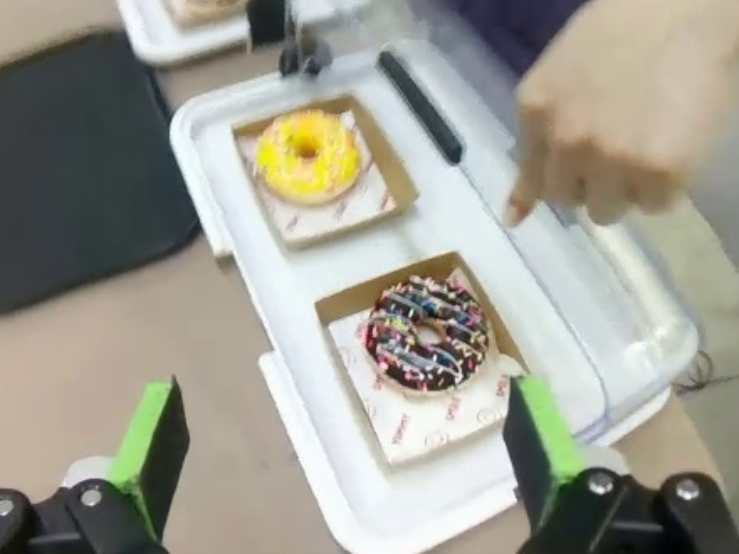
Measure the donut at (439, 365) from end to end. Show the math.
Physical size ≈ 9.3 cm
Edges: (368, 315), (486, 354)
Size in the image = √((486 − 368)² + (354 − 315)²) = 124 px
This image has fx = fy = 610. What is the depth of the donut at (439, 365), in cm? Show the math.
Distance = focal length × physical size / size in the image = 610 × 9.3 / 124 = 45.8 cm
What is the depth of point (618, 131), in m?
0.220
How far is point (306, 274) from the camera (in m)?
0.502
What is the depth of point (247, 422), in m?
0.434
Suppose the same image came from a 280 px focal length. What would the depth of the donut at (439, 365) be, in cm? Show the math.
Distance = focal length × physical size / size in the image = 280 × 9.3 / 124 = 21.0 cm
